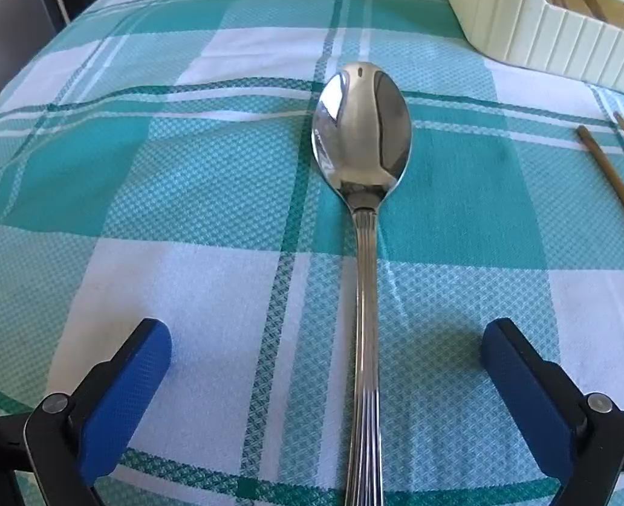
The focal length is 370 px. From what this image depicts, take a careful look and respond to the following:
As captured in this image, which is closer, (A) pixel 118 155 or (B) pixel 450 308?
(B) pixel 450 308

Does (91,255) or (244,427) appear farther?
(91,255)

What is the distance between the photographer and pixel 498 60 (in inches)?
7.47

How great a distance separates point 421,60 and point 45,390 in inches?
9.57

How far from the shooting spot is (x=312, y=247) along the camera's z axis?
0.426ft

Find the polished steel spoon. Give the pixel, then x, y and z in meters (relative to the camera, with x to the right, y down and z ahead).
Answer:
(361, 134), at (0.019, -0.046, 0.140)

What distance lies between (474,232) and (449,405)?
0.07 meters

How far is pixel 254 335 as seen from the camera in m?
0.12

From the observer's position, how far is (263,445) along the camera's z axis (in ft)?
0.32

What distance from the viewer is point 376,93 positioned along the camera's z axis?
0.14 m

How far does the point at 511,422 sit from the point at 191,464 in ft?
0.32

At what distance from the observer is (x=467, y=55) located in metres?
0.19

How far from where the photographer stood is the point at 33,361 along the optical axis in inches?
4.30

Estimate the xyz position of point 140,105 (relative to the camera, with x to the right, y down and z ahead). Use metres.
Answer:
(-0.095, -0.079, 0.178)

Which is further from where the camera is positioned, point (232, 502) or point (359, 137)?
point (359, 137)

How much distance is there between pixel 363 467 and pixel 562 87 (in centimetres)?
23.1

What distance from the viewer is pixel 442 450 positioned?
0.09 meters

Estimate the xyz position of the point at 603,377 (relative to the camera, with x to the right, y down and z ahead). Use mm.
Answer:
(101, 47, 97)
